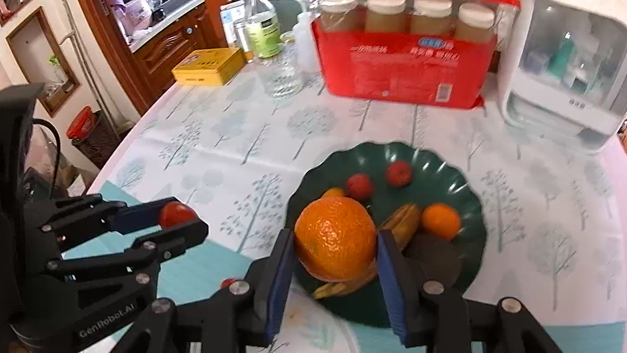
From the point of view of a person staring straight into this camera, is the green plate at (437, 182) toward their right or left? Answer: left
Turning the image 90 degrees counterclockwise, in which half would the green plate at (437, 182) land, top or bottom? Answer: top
